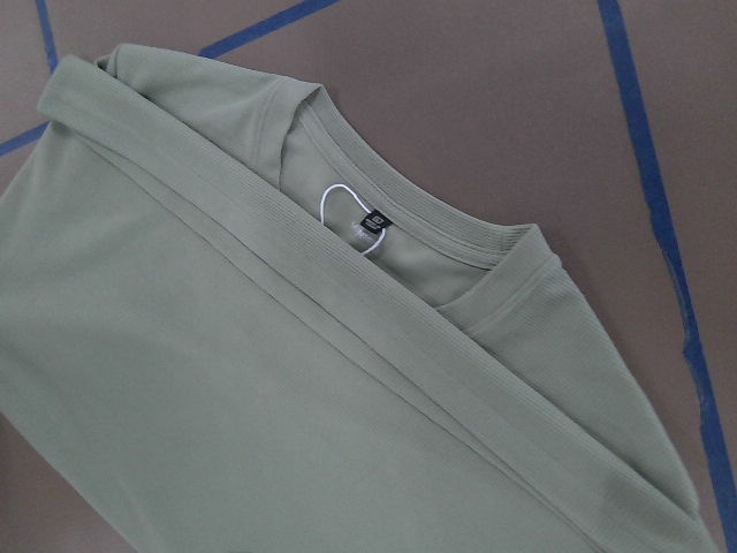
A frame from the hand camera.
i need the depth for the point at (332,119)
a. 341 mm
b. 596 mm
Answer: a
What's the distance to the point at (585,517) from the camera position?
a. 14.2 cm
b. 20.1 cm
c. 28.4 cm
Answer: c
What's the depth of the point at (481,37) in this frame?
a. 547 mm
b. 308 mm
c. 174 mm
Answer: b
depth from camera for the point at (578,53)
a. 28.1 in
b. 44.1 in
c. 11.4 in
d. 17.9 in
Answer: c
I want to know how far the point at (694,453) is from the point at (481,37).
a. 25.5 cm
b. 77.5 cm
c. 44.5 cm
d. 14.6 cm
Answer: a
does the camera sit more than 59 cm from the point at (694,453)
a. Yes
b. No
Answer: b
